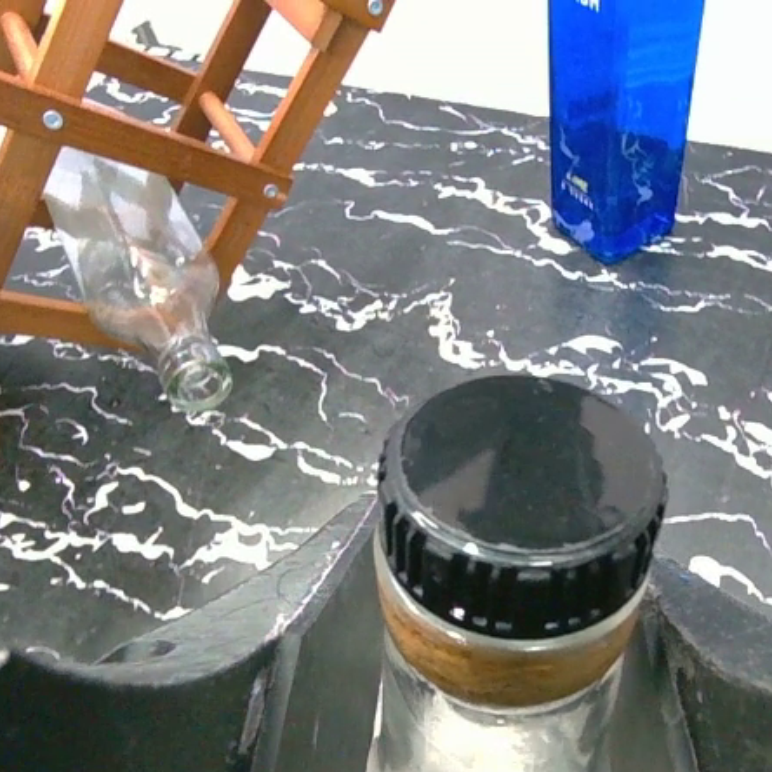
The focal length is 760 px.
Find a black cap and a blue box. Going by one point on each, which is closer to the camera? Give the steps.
Black cap: pixel (522, 505), depth ≈ 8.8 cm
Blue box: pixel (625, 113), depth ≈ 39.3 cm
Depths: 8.8 < 39.3
Answer: black cap
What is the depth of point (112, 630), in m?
0.341
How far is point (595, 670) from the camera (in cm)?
10.0
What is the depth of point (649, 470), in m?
0.094
